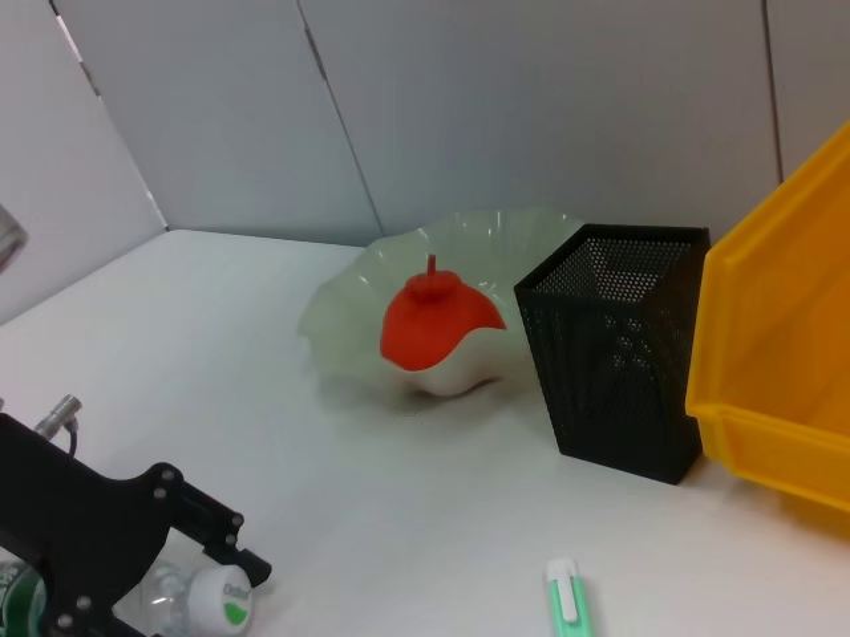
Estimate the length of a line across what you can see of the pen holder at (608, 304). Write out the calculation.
Physical span ~ 12.8 cm
Edges: (604, 465), (613, 226)
Apparent span = sqrt((613 - 604)**2 + (465 - 226)**2) = 239 px
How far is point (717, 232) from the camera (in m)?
0.575
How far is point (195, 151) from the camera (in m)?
0.934
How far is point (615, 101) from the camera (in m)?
0.566
